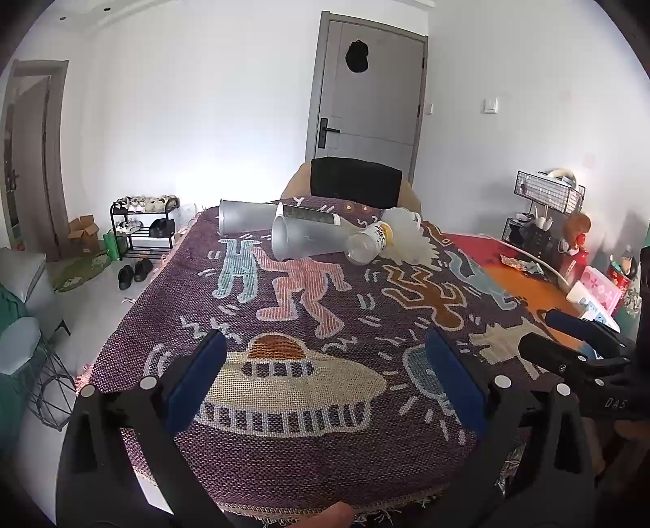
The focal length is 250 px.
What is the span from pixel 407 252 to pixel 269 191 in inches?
61.35

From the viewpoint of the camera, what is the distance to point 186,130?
1.524 meters

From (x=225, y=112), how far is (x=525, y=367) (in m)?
2.061

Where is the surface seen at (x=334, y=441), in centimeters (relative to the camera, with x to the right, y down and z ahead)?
(0.8, 16.1, 18.0)

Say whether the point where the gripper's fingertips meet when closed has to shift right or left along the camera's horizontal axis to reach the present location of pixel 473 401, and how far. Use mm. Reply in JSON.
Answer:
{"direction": "right", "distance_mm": 51}

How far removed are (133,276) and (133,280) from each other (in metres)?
0.030

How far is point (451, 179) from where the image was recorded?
1.392 meters

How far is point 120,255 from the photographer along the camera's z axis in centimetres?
167.8

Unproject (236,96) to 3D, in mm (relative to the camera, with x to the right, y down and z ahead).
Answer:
(-655, -1212, 1471)

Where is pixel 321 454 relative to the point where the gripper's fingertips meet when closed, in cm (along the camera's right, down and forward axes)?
(-0.3, 13.2, 3.7)

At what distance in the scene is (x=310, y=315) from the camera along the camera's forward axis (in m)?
0.336

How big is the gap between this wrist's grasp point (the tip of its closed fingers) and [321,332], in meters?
0.187

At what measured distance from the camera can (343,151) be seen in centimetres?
176.6

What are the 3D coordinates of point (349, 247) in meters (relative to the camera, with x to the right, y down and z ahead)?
(0.047, -0.025, 0.469)

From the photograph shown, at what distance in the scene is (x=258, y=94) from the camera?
1.490m

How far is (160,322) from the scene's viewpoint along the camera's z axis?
0.267m

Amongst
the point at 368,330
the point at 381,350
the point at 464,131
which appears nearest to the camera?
the point at 381,350

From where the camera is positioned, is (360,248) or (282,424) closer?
(282,424)

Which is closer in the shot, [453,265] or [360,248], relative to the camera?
[360,248]

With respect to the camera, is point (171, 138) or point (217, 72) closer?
point (217, 72)

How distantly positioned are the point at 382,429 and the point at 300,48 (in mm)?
2089

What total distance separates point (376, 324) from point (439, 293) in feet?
0.539

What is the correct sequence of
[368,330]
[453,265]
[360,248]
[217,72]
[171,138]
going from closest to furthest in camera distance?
[368,330], [360,248], [453,265], [217,72], [171,138]

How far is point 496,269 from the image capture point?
1.788 ft

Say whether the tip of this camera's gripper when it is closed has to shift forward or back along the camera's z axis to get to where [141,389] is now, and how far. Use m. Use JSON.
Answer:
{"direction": "back", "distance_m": 0.073}

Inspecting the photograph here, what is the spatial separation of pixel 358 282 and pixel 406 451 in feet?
0.959

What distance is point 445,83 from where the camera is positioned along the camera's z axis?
1266mm
